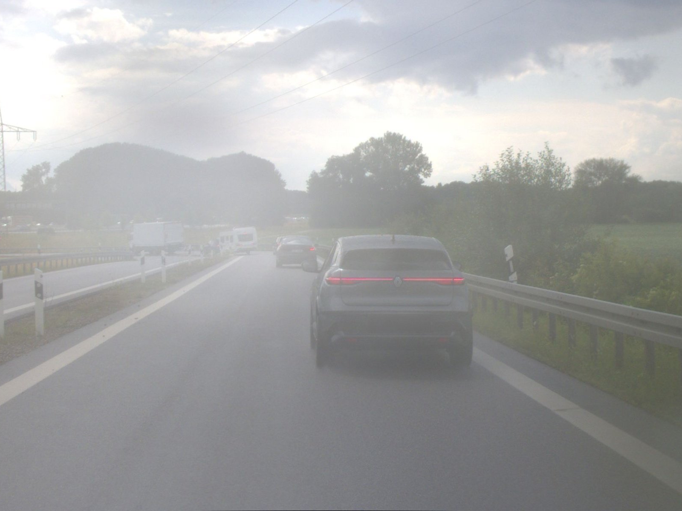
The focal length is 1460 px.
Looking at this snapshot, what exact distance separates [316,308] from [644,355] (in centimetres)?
454

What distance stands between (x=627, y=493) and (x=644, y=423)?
3.44 meters

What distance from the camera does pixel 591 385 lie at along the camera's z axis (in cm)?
1483

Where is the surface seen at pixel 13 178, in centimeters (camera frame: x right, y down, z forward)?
(-504, -117, 2241)

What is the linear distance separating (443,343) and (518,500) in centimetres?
677

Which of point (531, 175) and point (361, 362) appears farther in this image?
point (531, 175)

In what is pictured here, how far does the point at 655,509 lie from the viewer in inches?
323

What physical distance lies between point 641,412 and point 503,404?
247 cm

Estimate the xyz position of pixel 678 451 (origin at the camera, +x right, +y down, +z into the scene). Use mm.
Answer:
(2382, 1375, 10354)

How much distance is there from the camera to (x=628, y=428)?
1129cm

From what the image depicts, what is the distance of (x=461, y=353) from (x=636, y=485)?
6.30 meters

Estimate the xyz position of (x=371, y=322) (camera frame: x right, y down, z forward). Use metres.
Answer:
(0.32, 0.69, 15.18)

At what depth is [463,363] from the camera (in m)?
15.2

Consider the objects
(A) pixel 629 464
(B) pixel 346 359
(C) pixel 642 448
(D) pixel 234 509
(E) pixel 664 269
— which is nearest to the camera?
(D) pixel 234 509

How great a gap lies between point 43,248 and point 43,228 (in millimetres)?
314

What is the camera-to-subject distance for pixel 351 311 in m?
15.2

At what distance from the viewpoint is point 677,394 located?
45.7ft

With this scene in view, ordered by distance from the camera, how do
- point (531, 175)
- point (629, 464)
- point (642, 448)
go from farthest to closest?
point (531, 175)
point (642, 448)
point (629, 464)

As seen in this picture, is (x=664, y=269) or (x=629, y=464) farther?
(x=664, y=269)

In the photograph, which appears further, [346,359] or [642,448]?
[346,359]

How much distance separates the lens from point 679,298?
82.5 ft

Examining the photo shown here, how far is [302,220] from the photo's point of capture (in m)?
15.3

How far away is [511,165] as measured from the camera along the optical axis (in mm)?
38910
